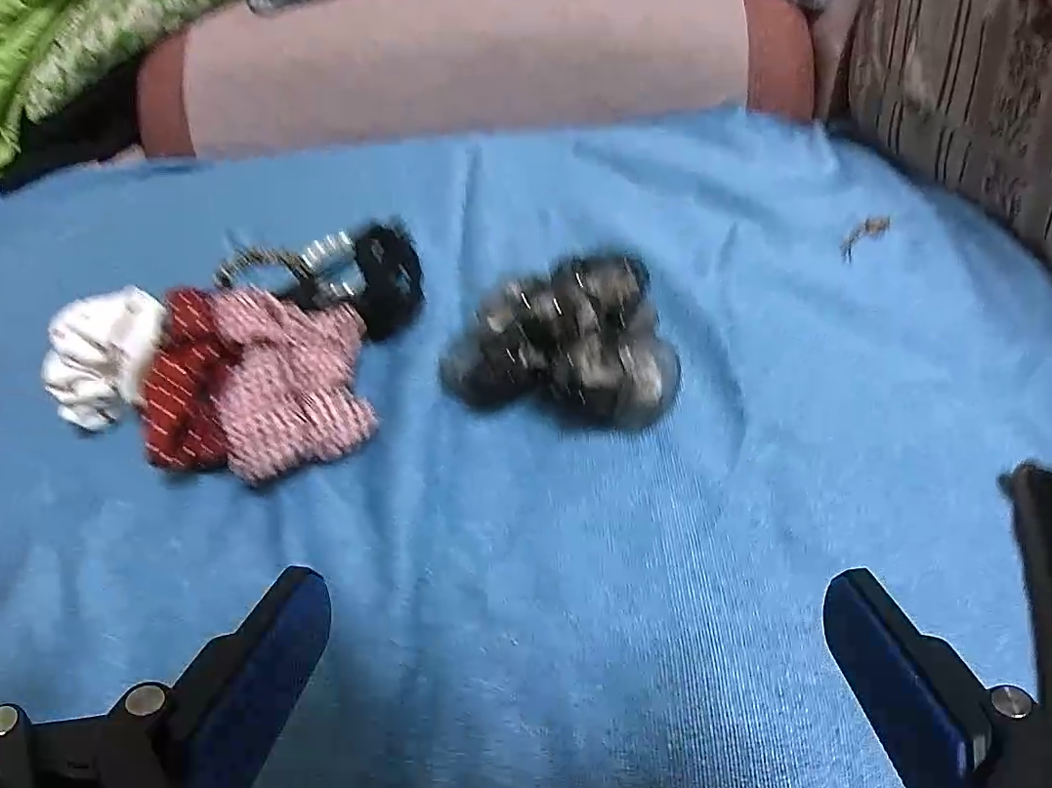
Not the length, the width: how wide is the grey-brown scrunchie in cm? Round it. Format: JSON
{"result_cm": 10}

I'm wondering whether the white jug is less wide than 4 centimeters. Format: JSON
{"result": null}

